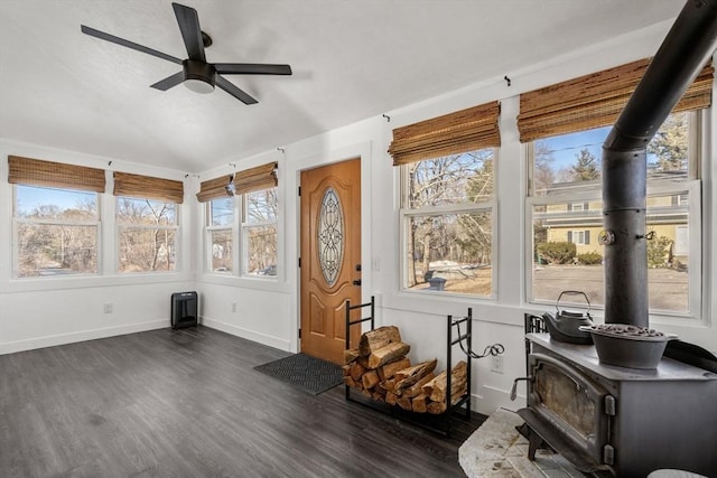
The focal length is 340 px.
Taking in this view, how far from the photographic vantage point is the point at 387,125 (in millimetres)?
3135

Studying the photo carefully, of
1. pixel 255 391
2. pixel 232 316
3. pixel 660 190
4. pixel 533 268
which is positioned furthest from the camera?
pixel 232 316

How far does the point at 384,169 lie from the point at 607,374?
227 centimetres

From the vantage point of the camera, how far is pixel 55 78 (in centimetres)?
335

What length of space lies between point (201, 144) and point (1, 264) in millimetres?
2668

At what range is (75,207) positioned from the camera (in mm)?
4539

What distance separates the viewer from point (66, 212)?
447cm

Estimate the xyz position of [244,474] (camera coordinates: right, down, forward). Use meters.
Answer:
(-0.63, 1.31, 1.87)

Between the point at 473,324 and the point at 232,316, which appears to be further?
the point at 232,316

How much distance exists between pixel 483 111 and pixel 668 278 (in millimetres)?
1572

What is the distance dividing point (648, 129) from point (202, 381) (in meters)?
3.66

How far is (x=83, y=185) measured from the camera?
4.51m

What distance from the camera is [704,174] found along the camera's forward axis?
1806mm

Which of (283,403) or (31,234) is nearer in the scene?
(283,403)

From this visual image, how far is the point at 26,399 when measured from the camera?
2770 millimetres

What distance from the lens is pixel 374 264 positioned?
3189mm

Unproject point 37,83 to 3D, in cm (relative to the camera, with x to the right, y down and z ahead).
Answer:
(-319, -155, 335)

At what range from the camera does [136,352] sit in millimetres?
3988

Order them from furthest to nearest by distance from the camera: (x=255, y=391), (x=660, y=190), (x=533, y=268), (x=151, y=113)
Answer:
(x=151, y=113) > (x=255, y=391) > (x=533, y=268) > (x=660, y=190)

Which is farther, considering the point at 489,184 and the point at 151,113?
the point at 151,113

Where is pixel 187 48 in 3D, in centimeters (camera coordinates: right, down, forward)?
(-111, -124, 219)

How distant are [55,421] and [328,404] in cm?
195

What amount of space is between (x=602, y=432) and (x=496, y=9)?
2262 mm
